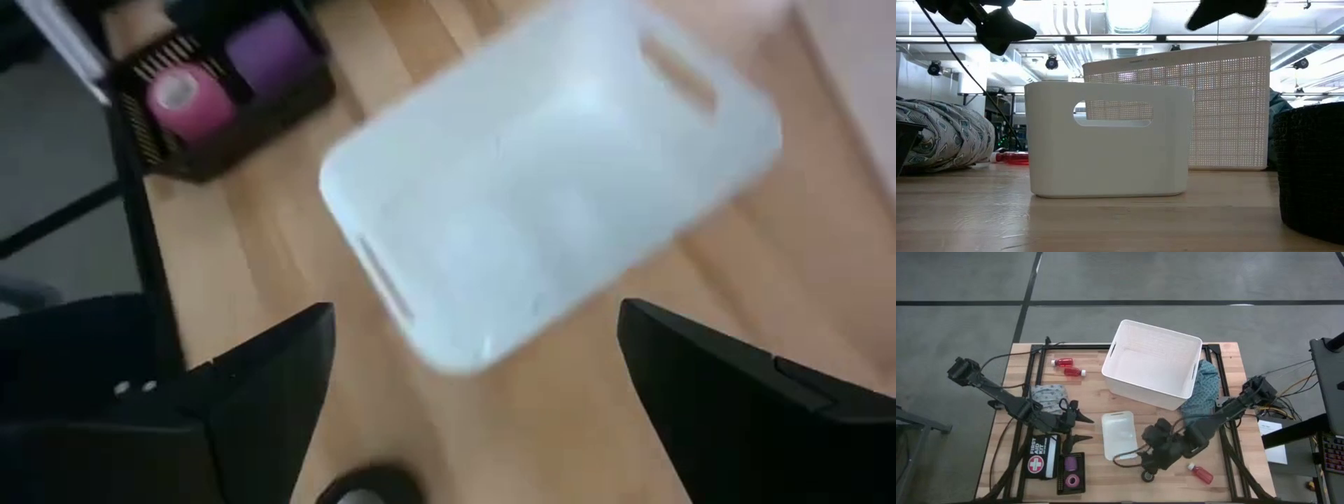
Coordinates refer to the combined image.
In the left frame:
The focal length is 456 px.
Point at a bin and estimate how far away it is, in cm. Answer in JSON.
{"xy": [546, 182], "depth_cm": 29.8}
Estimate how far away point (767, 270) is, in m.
0.258
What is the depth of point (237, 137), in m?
0.323
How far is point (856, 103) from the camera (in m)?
0.263
